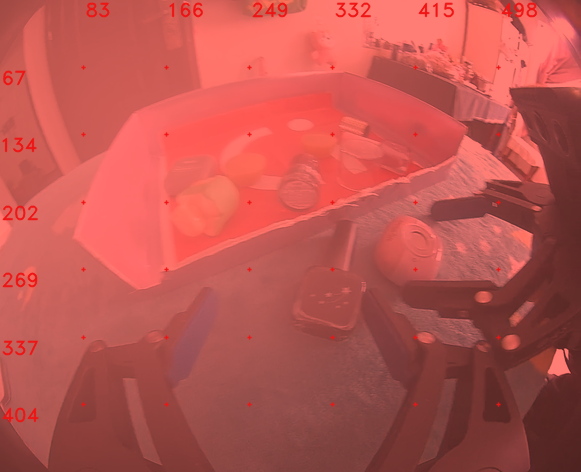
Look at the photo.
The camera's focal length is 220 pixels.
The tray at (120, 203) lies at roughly 12.8 centimeters from the camera.
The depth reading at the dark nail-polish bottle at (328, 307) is 10.4 centimeters.
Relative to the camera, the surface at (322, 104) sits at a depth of 29.7 centimeters.
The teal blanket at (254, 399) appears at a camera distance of 8.8 centimeters.
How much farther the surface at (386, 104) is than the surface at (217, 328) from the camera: 12.7 centimeters.
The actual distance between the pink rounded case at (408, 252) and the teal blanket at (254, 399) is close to 11.6 centimeters.
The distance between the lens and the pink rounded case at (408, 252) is 11.7 centimeters.
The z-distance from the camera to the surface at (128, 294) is 12.5 centimeters.
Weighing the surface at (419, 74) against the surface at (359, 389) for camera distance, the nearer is the surface at (359, 389).
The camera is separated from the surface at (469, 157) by 24.6 centimeters.
